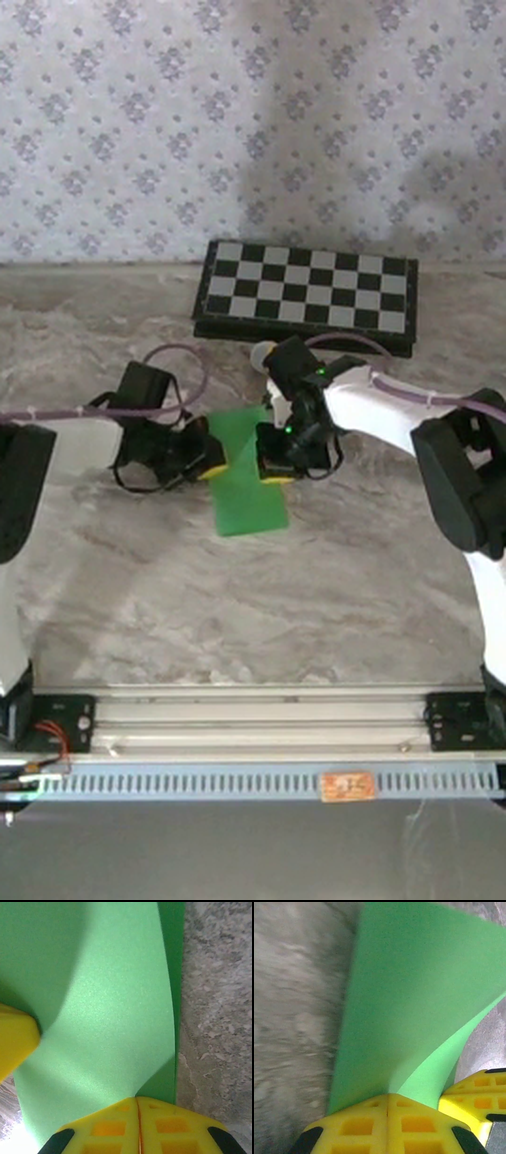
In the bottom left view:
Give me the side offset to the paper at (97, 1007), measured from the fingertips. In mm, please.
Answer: Left 17 millimeters
